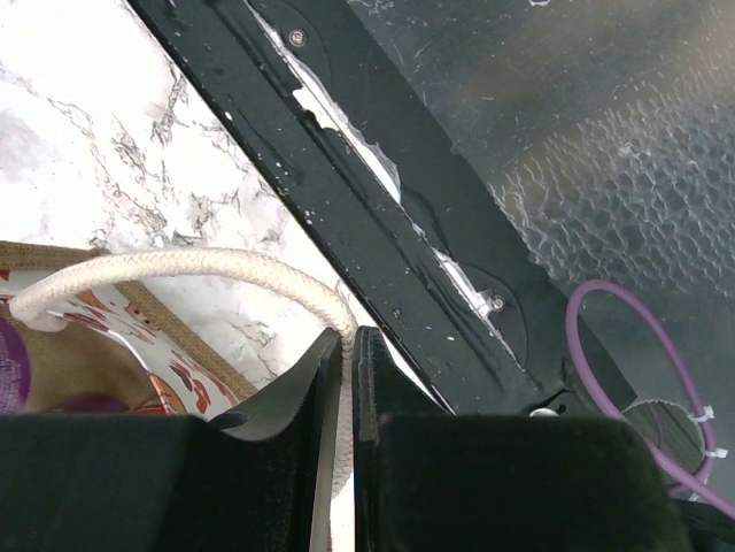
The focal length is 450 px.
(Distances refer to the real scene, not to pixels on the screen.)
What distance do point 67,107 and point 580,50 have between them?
38.1 cm

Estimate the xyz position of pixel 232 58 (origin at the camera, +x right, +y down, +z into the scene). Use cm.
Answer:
(-9.8, -15.8, 31.6)

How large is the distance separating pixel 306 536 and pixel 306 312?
25.1 cm

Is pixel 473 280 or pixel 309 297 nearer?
pixel 309 297

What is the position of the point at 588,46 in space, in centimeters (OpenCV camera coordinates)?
(17.3, -18.8, 35.5)

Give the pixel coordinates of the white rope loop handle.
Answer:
(173, 268)

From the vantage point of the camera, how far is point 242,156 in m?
0.315

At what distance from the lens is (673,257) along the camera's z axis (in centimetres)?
36.4

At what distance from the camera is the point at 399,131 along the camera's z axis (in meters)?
0.330

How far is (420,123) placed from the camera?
33.3 cm

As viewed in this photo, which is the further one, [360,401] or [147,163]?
[147,163]

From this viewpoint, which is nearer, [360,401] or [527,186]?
[360,401]

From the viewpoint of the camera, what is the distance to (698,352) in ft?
1.200

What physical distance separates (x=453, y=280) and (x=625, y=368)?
0.159m

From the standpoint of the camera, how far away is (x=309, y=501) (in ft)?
0.230

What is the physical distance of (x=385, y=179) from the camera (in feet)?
1.079

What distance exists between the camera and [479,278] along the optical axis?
339mm

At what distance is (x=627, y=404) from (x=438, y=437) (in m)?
0.389
